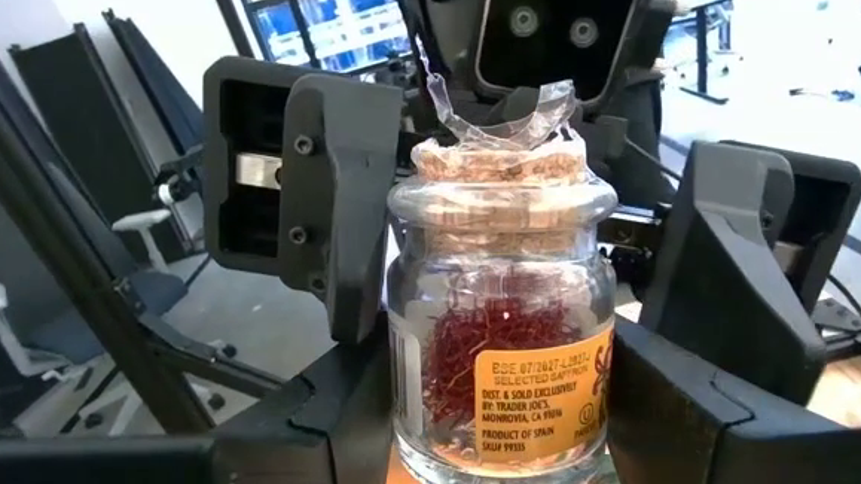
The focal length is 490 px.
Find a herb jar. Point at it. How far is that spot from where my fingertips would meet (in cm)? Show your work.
Where the fingertips would meet: pixel (502, 337), depth ≈ 10.9 cm
Herb jar: pixel (503, 280), depth ≈ 6.8 cm
Ahead = object depth − fingertip depth = 6.8 − 10.9 = -4.1 cm
Right of the fingertips ≈ -0.4 cm
Down from the fingertips ≈ -1.5 cm
Total distance = √(ahead² + right² + down²) = √((-4.1)² + (-0.4)² + (-1.5)²) = 4.4 cm
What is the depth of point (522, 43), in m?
0.15
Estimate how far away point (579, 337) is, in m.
0.07
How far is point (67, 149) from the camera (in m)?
3.31
